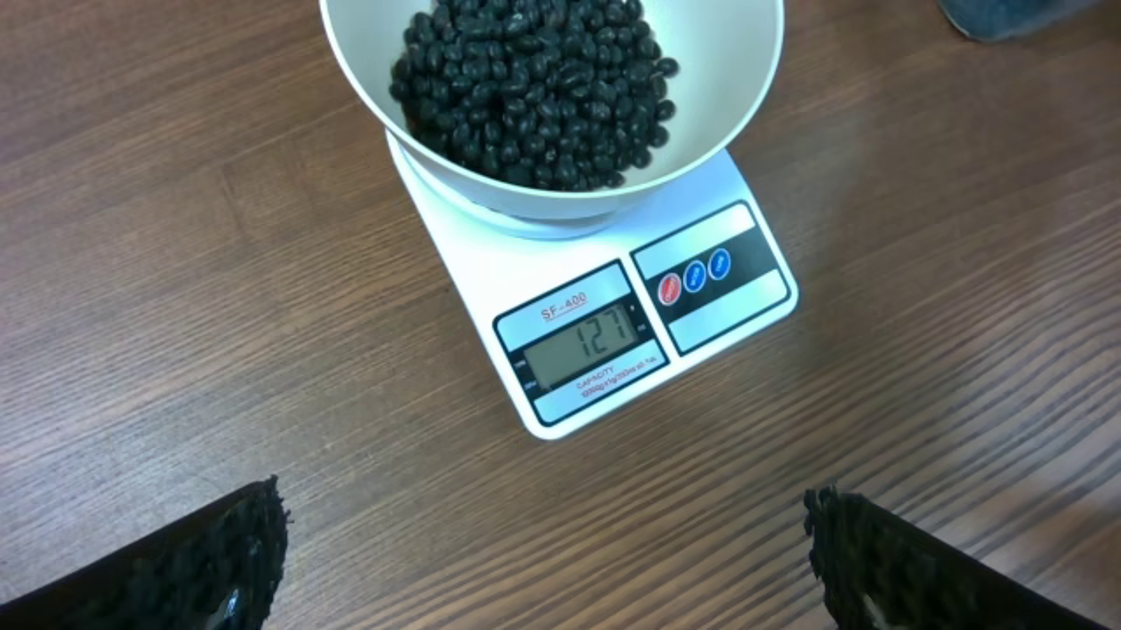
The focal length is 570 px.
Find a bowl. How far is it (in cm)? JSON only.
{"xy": [719, 34], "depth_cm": 24.6}
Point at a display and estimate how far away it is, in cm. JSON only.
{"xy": [601, 335], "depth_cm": 26.6}
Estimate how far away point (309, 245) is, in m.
0.277
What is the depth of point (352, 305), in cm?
27.4
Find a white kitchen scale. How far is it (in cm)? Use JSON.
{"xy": [608, 300], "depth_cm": 26.8}
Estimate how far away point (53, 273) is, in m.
0.260
